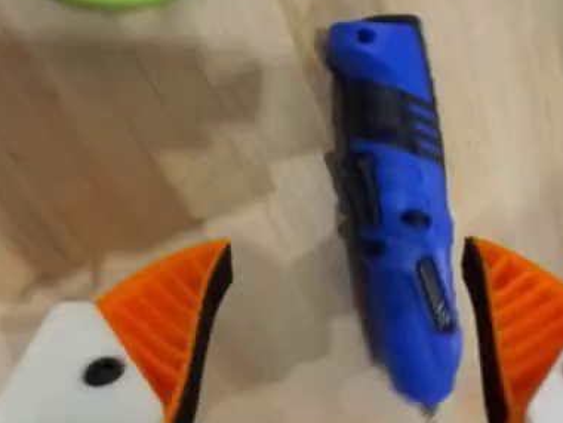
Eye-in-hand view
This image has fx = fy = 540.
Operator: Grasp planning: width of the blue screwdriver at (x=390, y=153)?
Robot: 4.6 centimeters
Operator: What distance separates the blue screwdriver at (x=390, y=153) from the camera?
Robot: 23.7 centimeters
